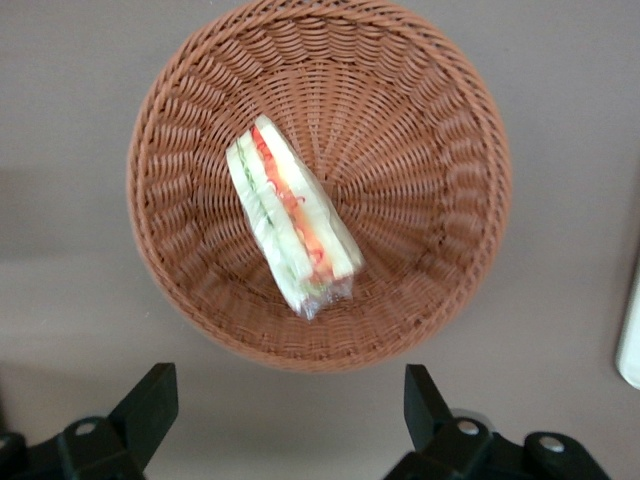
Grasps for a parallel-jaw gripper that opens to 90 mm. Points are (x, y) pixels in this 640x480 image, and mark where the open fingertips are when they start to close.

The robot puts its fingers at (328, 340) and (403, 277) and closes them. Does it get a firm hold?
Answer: No

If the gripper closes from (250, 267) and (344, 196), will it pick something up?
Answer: Yes

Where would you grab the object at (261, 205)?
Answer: [[257, 260], [336, 203]]

